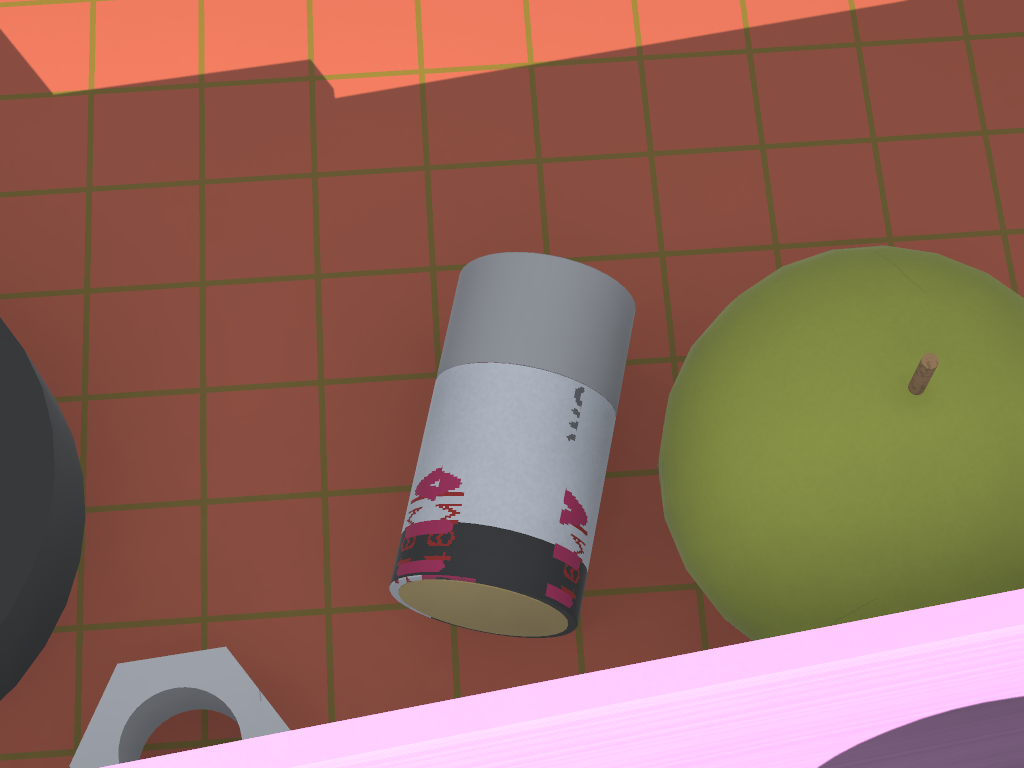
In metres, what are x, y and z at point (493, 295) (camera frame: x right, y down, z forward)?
(-0.003, -0.016, 0.324)

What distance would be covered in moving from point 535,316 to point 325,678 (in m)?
0.075

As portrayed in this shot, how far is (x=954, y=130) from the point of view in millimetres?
372

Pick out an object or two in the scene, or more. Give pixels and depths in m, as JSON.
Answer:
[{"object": "battery", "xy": [516, 447], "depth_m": 0.311}]

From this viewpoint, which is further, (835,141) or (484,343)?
(835,141)

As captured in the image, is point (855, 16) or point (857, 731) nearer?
point (857, 731)

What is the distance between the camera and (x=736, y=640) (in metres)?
0.332

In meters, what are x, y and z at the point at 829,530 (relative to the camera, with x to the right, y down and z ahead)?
(0.048, 0.022, 0.277)

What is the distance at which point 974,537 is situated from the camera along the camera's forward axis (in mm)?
276

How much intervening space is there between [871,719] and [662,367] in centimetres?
11.7

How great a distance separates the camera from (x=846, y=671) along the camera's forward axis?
215 mm

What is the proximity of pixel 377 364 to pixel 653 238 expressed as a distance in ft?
0.196

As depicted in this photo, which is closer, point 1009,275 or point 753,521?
point 753,521

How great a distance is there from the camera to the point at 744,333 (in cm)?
29.3

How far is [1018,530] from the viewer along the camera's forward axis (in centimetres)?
27.8

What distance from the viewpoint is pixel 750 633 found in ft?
0.986

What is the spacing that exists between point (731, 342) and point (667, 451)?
0.86 inches

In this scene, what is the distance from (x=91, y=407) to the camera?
0.350 m
